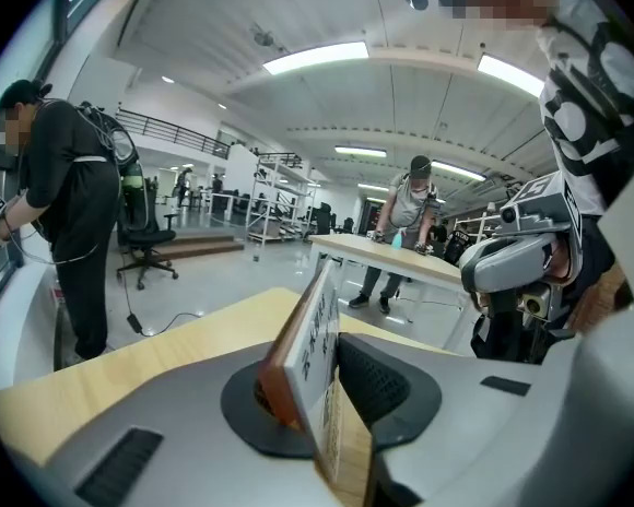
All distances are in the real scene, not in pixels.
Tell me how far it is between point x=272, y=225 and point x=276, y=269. 1.63 metres or so.
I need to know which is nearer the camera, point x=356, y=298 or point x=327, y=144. Should be point x=356, y=298.
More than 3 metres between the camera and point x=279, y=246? Yes.
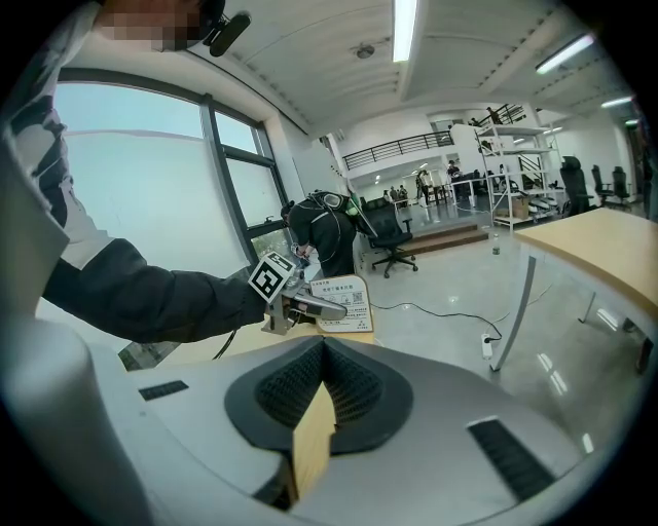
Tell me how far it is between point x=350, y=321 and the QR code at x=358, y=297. 0.05 metres or so.
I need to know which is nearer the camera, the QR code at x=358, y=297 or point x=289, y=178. Should be the QR code at x=358, y=297.
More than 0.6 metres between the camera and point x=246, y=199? Yes.
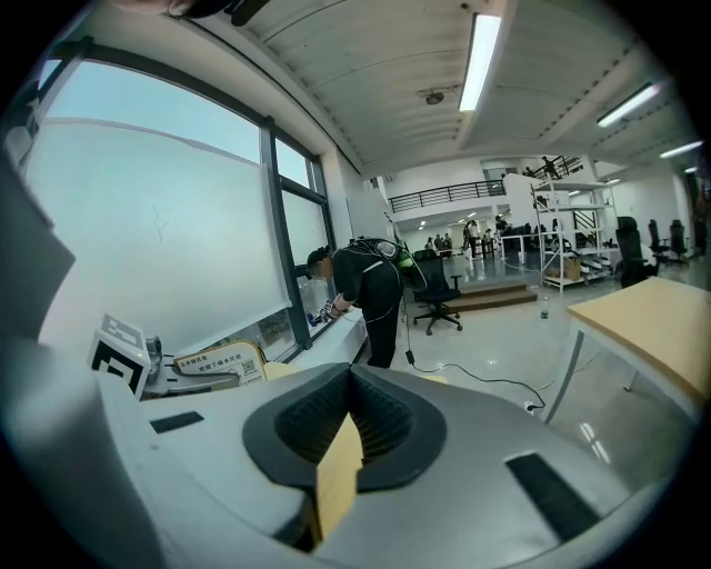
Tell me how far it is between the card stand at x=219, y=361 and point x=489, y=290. 3.13 metres or so.
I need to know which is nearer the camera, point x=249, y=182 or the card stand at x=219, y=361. Should be the card stand at x=219, y=361.
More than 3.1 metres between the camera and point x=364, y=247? No.
